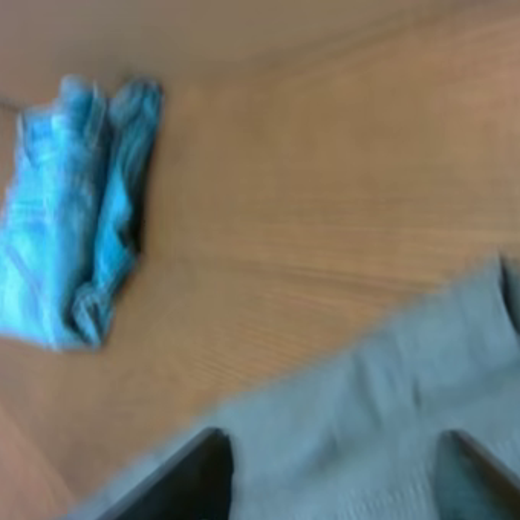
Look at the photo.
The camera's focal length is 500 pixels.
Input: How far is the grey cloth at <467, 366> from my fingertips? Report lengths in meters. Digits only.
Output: 0.135
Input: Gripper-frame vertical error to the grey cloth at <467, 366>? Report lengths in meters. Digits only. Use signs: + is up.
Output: -0.055
